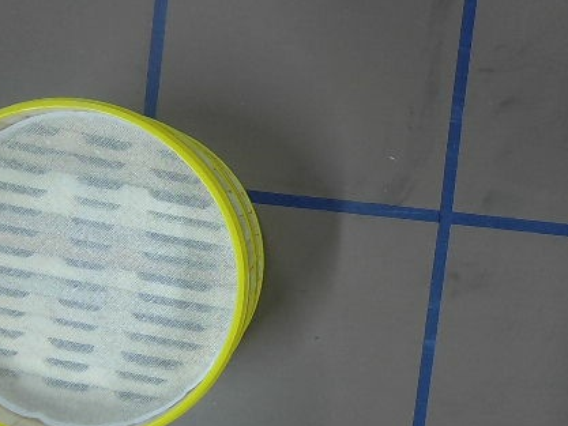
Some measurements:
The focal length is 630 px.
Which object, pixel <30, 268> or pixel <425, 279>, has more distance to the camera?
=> I think pixel <425, 279>.
